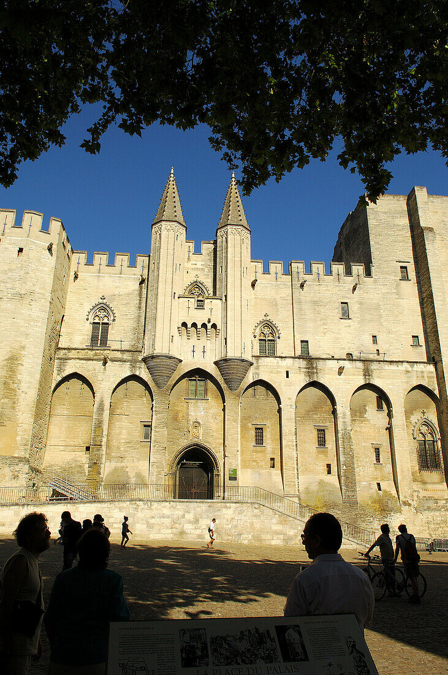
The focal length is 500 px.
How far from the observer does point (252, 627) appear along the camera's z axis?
106 inches

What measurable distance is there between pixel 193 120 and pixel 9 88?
10.7 ft

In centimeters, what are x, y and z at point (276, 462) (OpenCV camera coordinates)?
(295, 701, 2775)

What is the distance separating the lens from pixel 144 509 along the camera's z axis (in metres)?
21.8

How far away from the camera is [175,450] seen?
2720 centimetres

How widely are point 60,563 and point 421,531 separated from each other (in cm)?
2017

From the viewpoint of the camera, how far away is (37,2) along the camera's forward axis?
741cm

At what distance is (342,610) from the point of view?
10.0 ft

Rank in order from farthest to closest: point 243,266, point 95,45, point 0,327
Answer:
point 243,266 > point 0,327 > point 95,45

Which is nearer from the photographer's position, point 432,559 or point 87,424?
point 432,559

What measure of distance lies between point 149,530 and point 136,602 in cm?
1246

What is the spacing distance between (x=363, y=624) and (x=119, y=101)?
894 cm

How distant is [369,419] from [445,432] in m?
4.23

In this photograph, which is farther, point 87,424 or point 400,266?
point 400,266

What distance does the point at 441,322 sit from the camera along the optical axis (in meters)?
30.6

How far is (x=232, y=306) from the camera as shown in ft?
93.9

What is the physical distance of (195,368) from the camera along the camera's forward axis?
27.8 meters

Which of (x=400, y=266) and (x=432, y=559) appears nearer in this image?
(x=432, y=559)

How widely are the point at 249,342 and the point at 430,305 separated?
12.1m

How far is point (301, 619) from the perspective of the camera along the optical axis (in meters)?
2.78

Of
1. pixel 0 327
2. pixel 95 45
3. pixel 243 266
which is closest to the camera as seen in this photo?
pixel 95 45

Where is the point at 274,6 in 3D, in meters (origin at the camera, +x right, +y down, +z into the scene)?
(0.85, -5.52, 8.29)

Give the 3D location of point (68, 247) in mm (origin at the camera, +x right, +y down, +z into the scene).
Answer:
(-9299, -5385, 29750)
